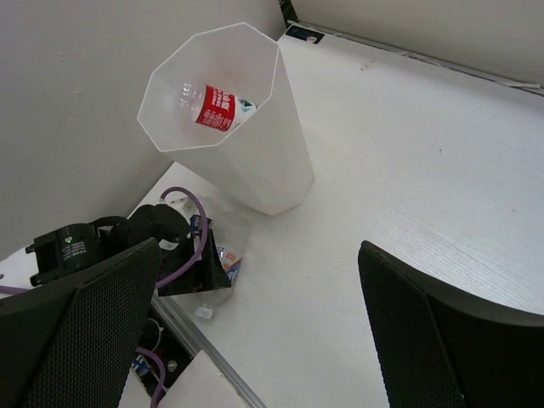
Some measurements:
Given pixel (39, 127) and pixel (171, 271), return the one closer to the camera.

Pixel (171, 271).

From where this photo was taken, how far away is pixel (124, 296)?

Approx. 11.5 cm.

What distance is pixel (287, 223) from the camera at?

Approx. 64.8 cm.

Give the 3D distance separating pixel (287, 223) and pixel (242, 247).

Approx. 10.2 cm.

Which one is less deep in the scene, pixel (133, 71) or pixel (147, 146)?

Pixel (133, 71).

